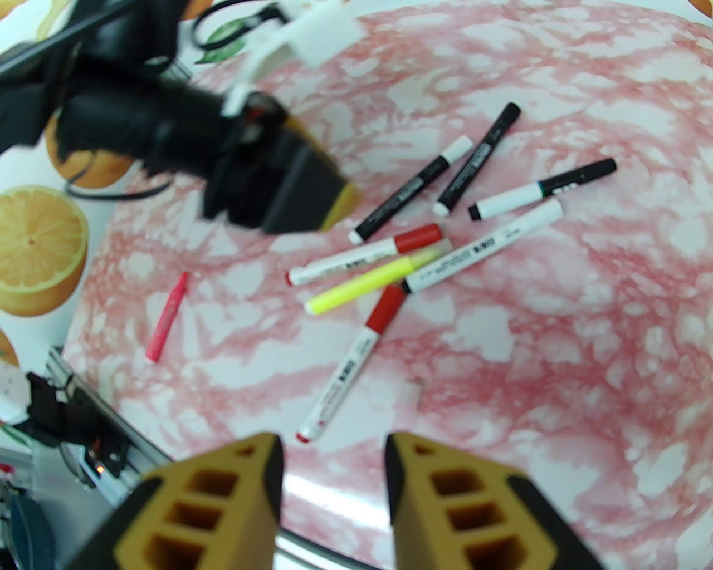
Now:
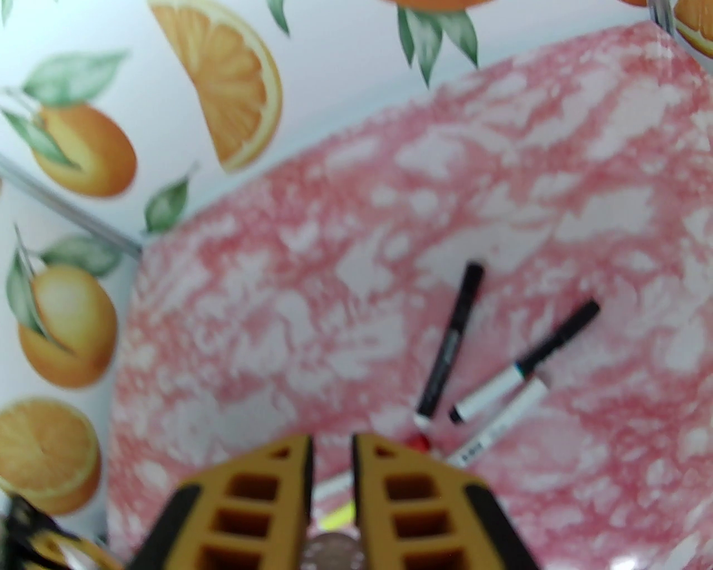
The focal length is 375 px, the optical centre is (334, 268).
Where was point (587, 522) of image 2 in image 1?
[584, 366]
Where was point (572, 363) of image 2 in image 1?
[587, 203]
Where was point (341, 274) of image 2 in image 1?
[391, 95]
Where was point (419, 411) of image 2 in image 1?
[439, 200]
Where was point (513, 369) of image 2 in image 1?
[535, 186]
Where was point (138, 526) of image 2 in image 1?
[102, 325]
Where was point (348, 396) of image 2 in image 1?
[372, 186]
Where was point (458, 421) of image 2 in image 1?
[475, 218]
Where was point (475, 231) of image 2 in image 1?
[519, 89]
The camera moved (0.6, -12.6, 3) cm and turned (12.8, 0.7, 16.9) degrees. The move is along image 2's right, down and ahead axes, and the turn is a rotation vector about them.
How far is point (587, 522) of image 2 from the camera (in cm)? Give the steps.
Match in image 1: (584, 366)
Lens distortion: too large to triangulate
Estimated depth: about 16.4 cm
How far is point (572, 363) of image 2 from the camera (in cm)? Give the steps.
Match in image 1: (587, 203)
Lens distortion: too large to triangulate
Estimated depth: about 23.0 cm
